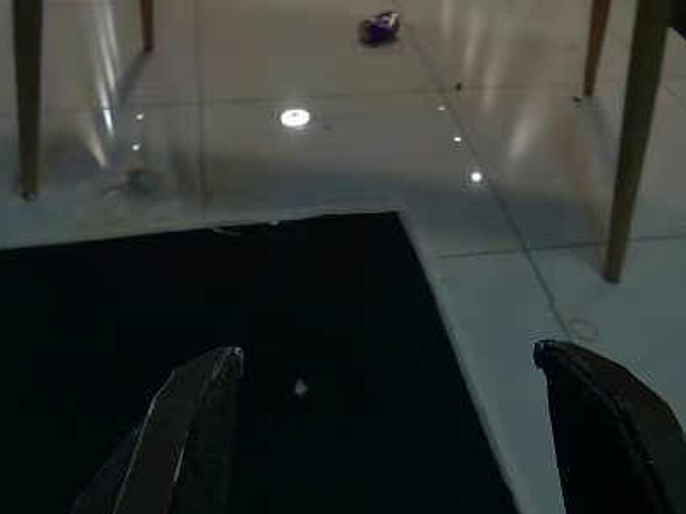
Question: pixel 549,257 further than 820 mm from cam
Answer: Yes

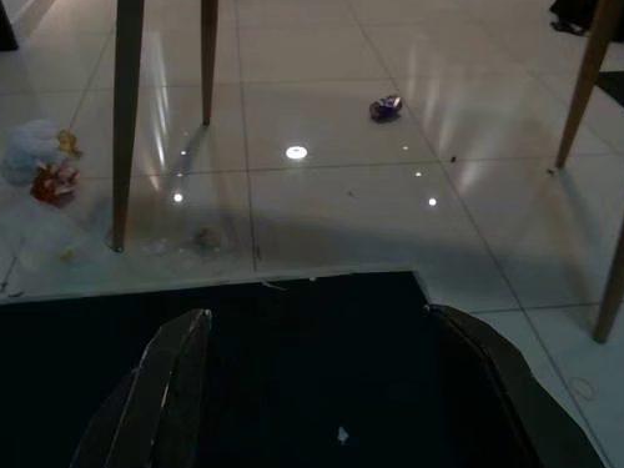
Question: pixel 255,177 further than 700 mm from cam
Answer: Yes

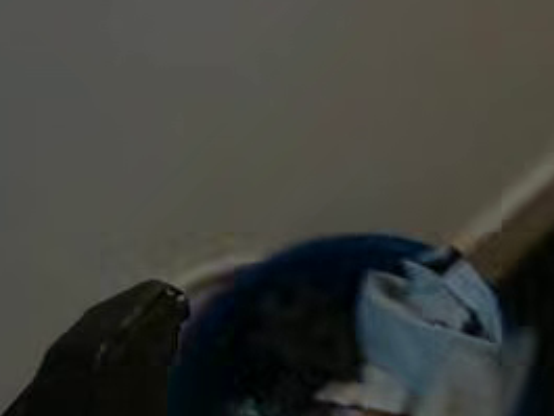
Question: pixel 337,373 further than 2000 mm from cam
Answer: No

